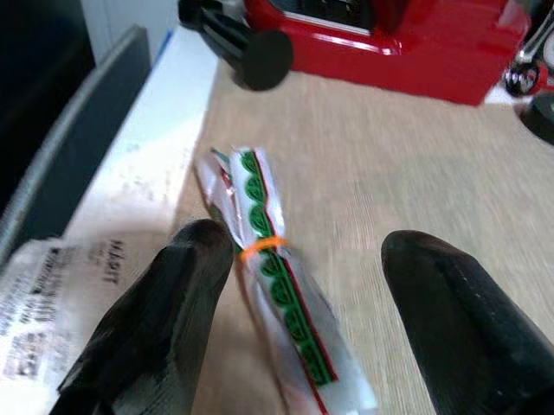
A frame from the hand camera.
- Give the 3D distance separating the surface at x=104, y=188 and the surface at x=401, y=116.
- They're about 247 millimeters apart.
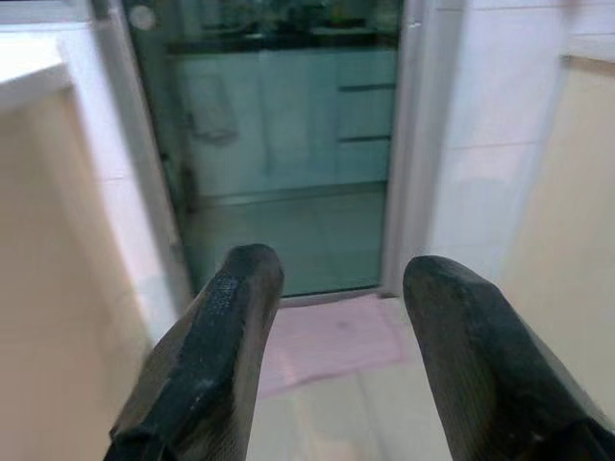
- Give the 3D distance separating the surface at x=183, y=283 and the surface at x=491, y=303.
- They're about 1089 millimeters apart.
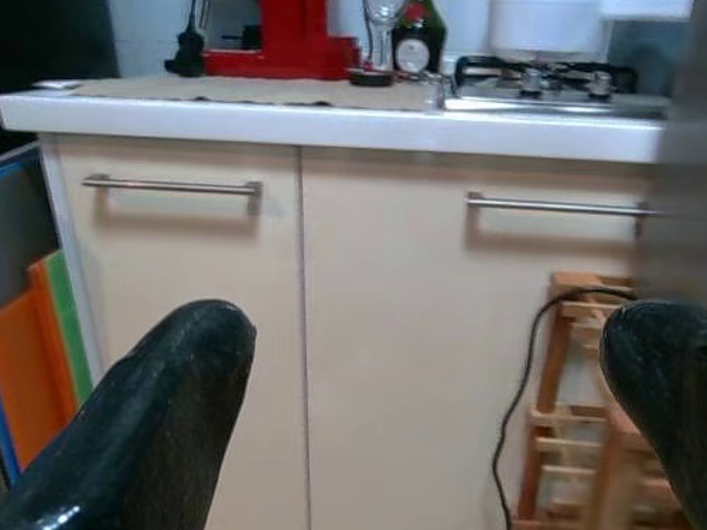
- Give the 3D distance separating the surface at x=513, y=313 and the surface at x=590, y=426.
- They're about 169 millimeters apart.
